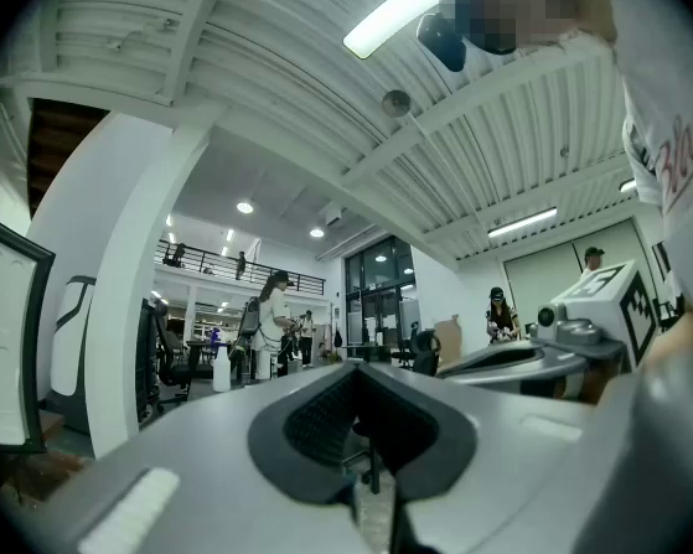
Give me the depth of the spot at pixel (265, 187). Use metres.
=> Depth: 5.17 m.
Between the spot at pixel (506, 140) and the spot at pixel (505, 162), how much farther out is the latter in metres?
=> It's 0.26 m farther away.
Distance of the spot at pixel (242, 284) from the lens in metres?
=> Approximately 5.62 m.
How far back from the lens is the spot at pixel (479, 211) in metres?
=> 2.43 m, roughly.
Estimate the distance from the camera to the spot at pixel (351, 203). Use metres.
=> About 2.09 m.
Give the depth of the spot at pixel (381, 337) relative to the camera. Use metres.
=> Approximately 2.74 m.
